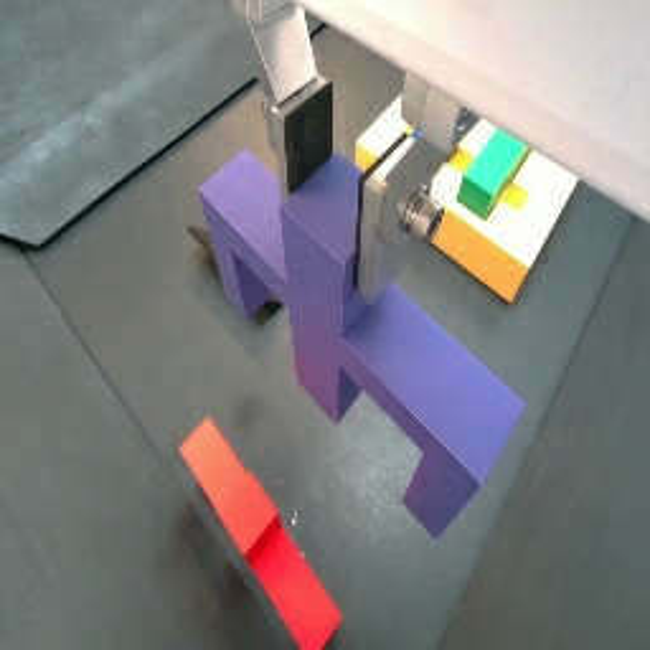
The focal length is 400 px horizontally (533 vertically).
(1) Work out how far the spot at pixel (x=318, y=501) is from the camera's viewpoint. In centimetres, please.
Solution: ~36.9 centimetres
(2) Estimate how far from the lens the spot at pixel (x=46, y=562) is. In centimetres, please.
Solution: ~26.7 centimetres
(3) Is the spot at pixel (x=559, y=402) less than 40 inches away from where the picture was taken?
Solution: Yes
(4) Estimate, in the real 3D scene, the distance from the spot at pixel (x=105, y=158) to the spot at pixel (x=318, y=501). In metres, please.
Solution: ~0.435 metres
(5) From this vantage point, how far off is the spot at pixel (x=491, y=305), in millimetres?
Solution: ~456 millimetres
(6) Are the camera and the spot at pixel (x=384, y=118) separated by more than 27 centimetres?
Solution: Yes
